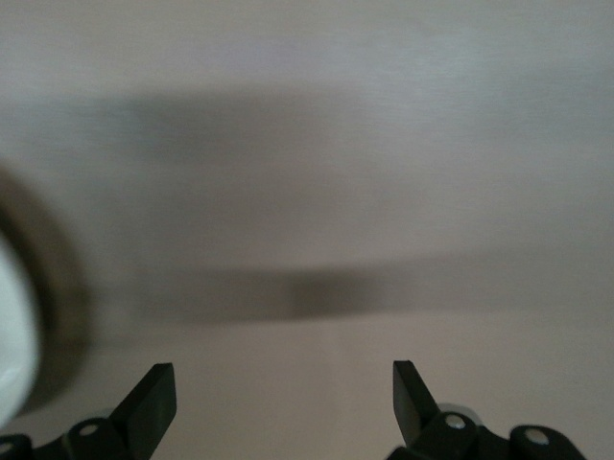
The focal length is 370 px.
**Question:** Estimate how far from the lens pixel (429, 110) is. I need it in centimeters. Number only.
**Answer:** 18.6

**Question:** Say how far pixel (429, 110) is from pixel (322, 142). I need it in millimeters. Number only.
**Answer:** 56

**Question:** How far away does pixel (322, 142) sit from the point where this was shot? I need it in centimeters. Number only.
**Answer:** 19.3

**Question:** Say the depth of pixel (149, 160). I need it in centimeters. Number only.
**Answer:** 19.9

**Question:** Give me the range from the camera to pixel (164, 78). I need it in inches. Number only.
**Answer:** 7.3

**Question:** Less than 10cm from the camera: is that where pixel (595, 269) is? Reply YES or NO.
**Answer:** NO

